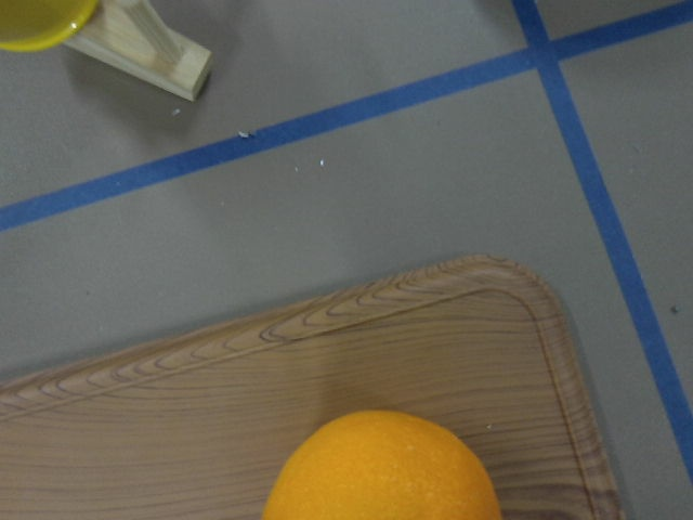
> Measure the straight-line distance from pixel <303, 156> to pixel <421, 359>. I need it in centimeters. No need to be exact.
Approx. 10cm.
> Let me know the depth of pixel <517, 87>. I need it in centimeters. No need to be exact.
Approx. 22cm.
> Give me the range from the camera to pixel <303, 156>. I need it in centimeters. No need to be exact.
Approx. 21cm.
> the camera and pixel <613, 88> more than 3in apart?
Yes.
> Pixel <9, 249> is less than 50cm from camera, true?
Yes.
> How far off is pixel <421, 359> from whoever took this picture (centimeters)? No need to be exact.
Approx. 19cm.
